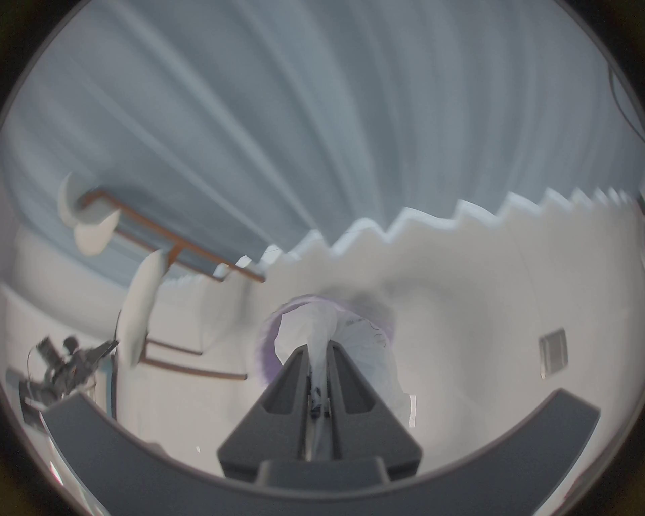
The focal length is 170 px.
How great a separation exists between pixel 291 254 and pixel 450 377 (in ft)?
2.401

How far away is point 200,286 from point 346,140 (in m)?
1.184

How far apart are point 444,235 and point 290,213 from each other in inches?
21.42

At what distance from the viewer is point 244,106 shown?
29.3 cm

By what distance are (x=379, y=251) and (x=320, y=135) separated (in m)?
0.409

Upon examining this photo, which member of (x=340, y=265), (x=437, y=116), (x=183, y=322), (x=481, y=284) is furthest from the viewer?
(x=183, y=322)

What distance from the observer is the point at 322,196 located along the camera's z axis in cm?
47.9

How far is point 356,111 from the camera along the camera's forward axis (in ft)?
0.931

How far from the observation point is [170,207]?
0.465m

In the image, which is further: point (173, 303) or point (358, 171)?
point (173, 303)

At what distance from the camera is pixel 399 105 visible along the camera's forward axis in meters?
0.266

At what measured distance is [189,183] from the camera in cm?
44.7

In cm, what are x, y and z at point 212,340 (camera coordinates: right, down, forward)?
(-56.2, 42.0, 75.5)

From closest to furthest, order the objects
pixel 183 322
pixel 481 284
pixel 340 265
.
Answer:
pixel 481 284 < pixel 340 265 < pixel 183 322

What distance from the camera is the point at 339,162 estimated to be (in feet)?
1.427

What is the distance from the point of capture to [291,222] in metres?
0.643

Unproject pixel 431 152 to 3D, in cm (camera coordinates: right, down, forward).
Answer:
(27.2, -26.3, 34.5)

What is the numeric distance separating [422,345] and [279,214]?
609 millimetres

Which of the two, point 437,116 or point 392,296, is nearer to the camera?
point 437,116

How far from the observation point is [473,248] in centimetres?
43.9

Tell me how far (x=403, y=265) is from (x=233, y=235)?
2.096 feet

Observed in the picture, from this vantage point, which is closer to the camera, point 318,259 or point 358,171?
point 358,171

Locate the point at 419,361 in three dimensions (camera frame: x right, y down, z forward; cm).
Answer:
(26.1, 27.7, 38.6)
